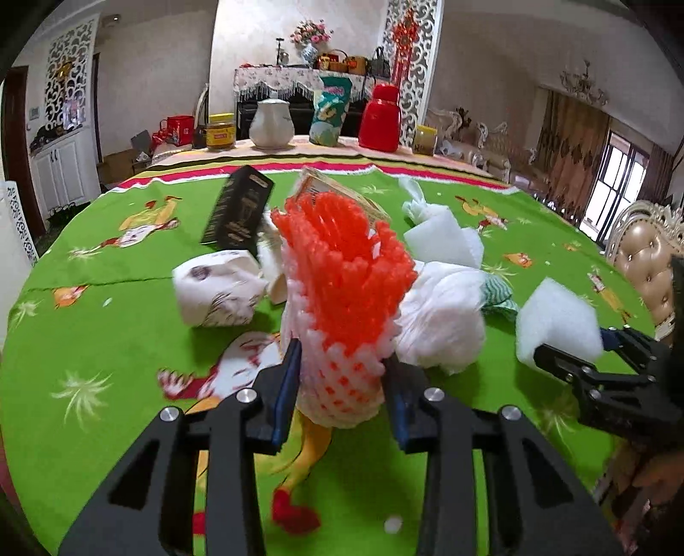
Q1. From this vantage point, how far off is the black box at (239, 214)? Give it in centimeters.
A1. Depth: 22.2 cm.

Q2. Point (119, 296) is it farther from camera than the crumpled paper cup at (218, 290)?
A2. Yes

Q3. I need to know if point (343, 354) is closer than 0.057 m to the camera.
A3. No

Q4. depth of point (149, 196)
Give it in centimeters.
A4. About 35.6 cm.

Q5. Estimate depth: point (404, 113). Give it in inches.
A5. Its depth is about 85.6 in.

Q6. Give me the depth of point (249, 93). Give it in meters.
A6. It's 1.742 m away.

